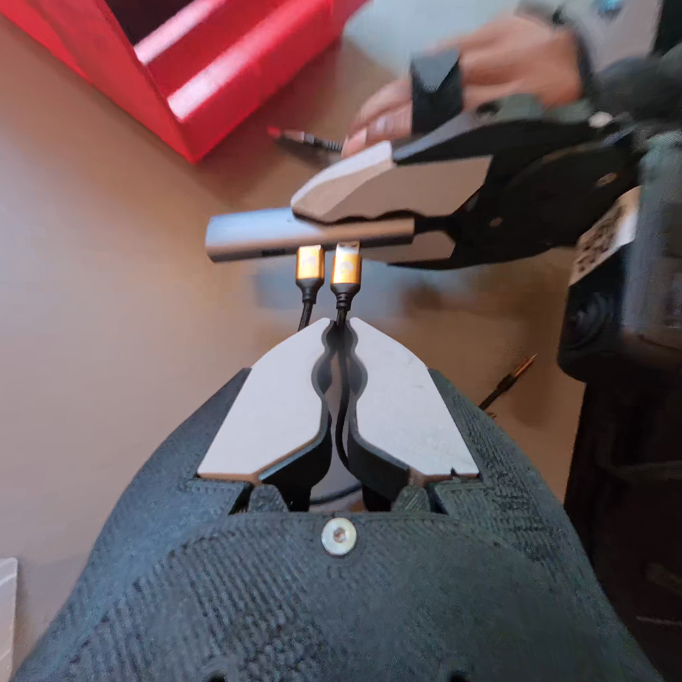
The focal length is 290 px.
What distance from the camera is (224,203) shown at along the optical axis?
21.3 cm

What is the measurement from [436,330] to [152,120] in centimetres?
23.9

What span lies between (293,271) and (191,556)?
188 mm

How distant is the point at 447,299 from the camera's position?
23.1cm

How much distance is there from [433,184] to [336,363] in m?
0.12

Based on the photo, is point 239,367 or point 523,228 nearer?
point 523,228

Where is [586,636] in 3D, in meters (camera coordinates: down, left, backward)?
(0.041, -0.034, -0.040)

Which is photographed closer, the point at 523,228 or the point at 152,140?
the point at 523,228

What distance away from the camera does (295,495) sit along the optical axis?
0.244 ft

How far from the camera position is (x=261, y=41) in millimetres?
176

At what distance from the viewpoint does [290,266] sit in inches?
8.42

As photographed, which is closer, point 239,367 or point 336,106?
point 239,367

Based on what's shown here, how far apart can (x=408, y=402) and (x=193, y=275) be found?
0.600 ft

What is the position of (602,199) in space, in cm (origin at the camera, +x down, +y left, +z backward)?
(-6.5, -12.1, -13.2)

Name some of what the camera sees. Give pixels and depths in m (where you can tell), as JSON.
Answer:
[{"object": "black cable", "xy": [342, 406]}, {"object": "red bin", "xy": [206, 74], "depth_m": 0.167}, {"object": "grey hub", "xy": [258, 236], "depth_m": 0.151}, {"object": "brown tabletop", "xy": [111, 295], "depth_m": 0.190}]

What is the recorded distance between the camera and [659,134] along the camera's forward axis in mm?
123

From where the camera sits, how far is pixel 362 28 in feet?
0.84

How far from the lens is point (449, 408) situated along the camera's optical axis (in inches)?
3.17
